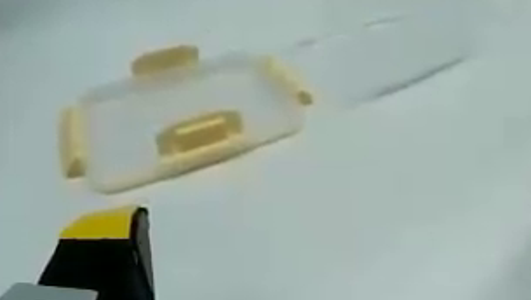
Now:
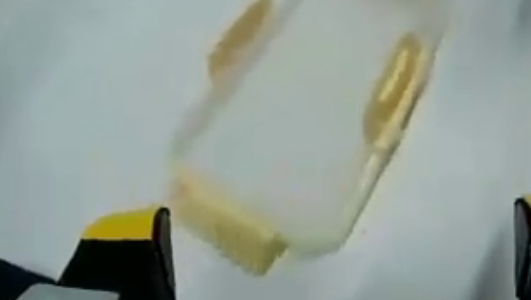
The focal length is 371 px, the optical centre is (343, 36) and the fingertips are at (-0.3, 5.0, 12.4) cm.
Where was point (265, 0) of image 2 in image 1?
[191, 50]
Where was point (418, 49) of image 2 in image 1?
[238, 127]
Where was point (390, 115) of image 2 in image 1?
[184, 149]
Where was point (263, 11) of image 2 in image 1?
[186, 57]
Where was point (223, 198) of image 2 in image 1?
[81, 133]
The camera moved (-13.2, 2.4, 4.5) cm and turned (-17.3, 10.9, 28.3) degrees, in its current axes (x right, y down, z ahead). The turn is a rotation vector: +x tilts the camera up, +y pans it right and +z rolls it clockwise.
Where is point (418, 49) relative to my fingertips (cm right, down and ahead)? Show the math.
Same point in image 1: (238, 127)
Lens distortion: small
Corrected for the turn = (238, 127) rotated by (17.3, -10.9, -28.3) degrees = (197, 76)
Parallax in x = 197 - 418 = -221 px
Pixels from centre = 197 - 343 = -146 px
Depth = (focal length * move right - pixels from centre * move ahead) / parallax = (371 * (-13.2) - (-146) * 4.5) / (-221) = (-4897.2 - (-657)) / (-221) = -4240.2 / (-221) = 19.2 cm
Right of the camera = (x - centre x) * depth / focal length = (418 - 343) * 19.2 / 371 = 3.9 cm
Down from the camera = (y - centre y) * depth / focal length = (49 - 36) * 19.2 / 371 = 0.7 cm
From the fingertips = (right, down, depth) - fingertips = (3.9, 0.7, 19.2) - (-0.3, 5.0, 12.4) = (4.2, -4.3, 6.8) cm
Between the fingers? no
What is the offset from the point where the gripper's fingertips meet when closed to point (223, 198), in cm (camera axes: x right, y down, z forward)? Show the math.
Same point in image 1: (81, 133)
Lens distortion: too large to triangulate
Depth by eye ≈ 16.7 cm
Right of the camera ≈ -6.0 cm
Down from the camera ≈ 8.1 cm
From the fingertips = (right, down, depth) - fingertips = (-6.0, 8.1, 16.7) - (-0.3, 5.0, 12.4) = (-5.7, 3.1, 4.3) cm
Between the fingers? no
